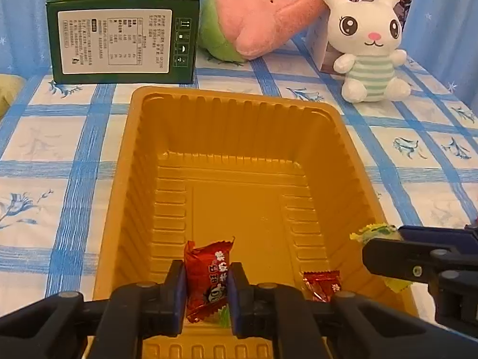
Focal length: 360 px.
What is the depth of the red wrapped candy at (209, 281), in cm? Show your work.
Physical size ≈ 3.1 cm
Edge pixels: (207, 244), (211, 316)
Size in pixels = sqrt((211 - 207)^2 + (316 - 244)^2) = 72 px
Depth = focal length * physical size / size in pixels = 360 * 3.1 / 72 = 15.5 cm
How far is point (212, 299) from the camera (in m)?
0.142
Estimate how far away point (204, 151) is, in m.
0.380
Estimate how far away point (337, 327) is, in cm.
8.6
